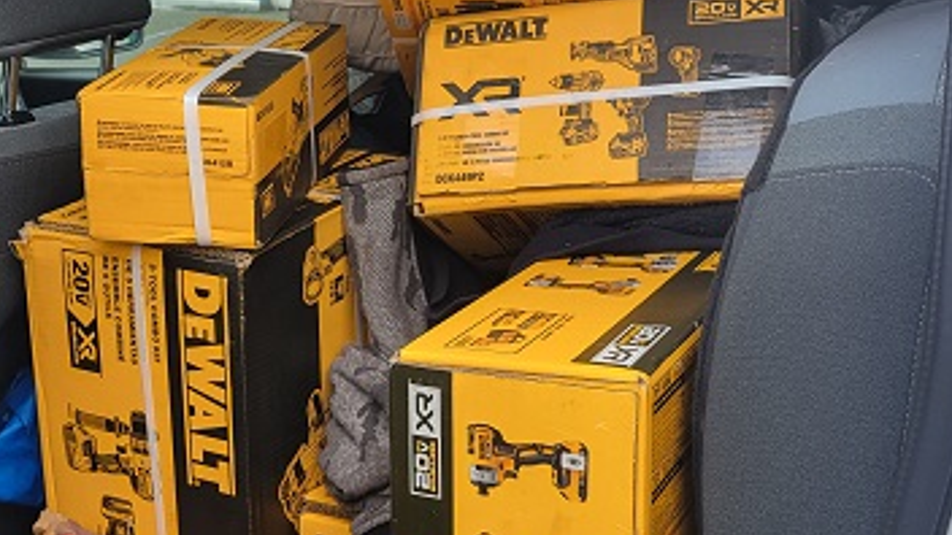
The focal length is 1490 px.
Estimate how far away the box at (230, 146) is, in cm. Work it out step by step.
Endpoints: (80, 130), (348, 130)
Actual size ≈ 26.1 cm
Apparent size = 348 - 80 = 268 px
Depth = focal length × actual size / apparent size = 1490 × 26.1 / 268 = 145.1 cm
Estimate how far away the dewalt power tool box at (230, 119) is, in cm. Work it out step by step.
Endpoints: (79, 131), (348, 131)
Actual size ≈ 26.2 cm
Apparent size = 348 - 79 = 269 px
Depth = focal length × actual size / apparent size = 1490 × 26.2 / 269 = 145.1 cm
